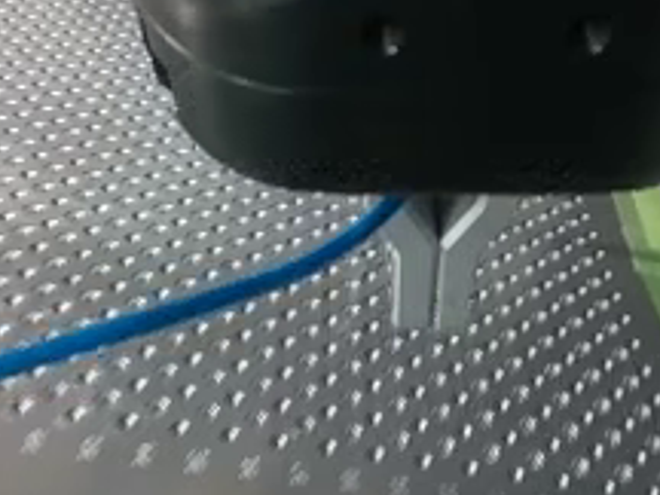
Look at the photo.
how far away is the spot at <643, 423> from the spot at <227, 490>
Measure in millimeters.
198 mm.
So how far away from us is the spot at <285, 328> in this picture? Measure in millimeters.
429 mm.
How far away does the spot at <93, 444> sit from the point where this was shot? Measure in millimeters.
352 mm.
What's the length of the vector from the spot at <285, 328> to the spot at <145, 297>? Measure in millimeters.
66 mm.
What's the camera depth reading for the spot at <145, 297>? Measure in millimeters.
428 mm.
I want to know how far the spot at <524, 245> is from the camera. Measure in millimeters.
531 mm.
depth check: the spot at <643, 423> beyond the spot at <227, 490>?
Yes.
